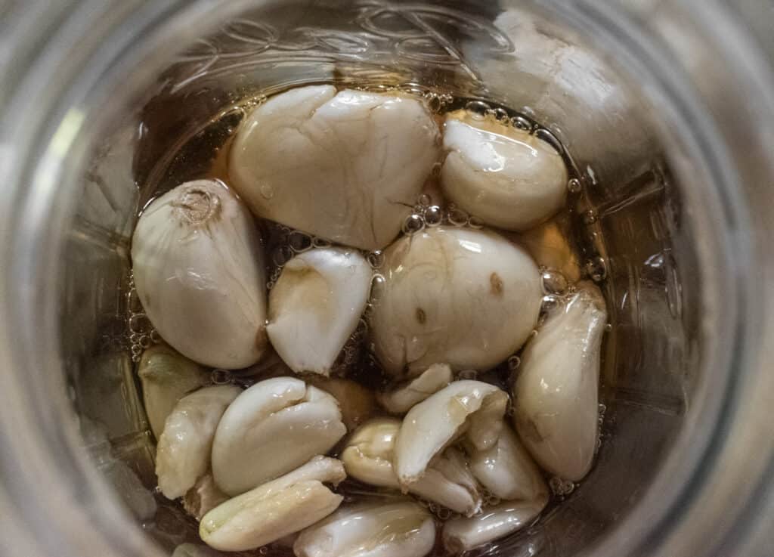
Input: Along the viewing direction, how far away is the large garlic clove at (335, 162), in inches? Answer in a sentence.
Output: The photo places the large garlic clove at (335, 162) at a depth of 5.4 inches.
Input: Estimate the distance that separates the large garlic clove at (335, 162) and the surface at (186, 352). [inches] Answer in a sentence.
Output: The distance from the large garlic clove at (335, 162) to the surface at (186, 352) is 1.4 inches.
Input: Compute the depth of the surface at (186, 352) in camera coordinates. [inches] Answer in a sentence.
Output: The surface at (186, 352) lies at roughly 5.5 inches from the camera.
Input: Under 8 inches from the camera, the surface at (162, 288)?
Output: Yep.
